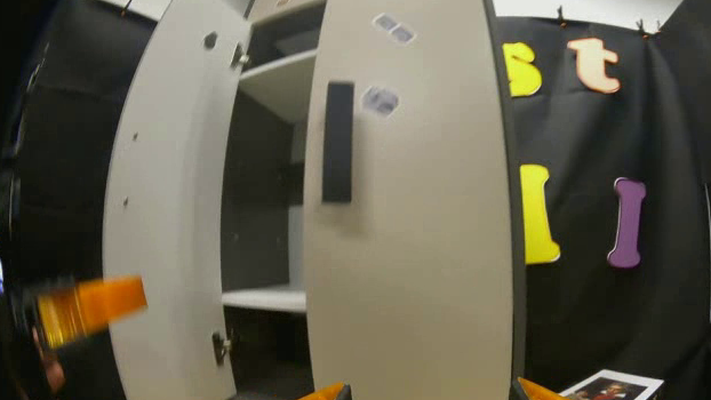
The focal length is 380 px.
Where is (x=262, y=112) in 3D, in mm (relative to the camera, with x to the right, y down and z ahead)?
(-226, -238, 824)

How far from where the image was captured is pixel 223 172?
70.0cm

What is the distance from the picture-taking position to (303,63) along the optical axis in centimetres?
63.7

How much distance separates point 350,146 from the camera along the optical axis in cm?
37.4

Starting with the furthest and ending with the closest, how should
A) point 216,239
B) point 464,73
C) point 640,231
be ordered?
point 640,231, point 216,239, point 464,73

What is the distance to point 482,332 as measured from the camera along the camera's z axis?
1.101ft

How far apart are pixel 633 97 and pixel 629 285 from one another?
703mm

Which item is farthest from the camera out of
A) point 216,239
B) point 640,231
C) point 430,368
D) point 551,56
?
point 551,56

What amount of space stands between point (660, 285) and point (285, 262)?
1.08m

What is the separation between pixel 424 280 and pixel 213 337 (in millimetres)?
470

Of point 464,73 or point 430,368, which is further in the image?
point 464,73

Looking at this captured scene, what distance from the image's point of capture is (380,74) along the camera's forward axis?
40.5cm

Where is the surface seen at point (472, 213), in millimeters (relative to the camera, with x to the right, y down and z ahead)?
(121, 14, 362)

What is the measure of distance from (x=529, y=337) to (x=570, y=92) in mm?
856

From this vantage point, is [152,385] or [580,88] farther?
[580,88]

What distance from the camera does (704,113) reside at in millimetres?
745

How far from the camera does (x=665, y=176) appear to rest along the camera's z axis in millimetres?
818

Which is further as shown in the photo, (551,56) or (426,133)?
(551,56)

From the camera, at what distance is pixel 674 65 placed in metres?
0.86

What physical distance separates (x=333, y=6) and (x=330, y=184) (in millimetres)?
303

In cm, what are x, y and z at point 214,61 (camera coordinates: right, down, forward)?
(-29.7, -32.5, 64.8)

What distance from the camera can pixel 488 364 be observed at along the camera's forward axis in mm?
328

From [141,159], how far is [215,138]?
0.643 feet
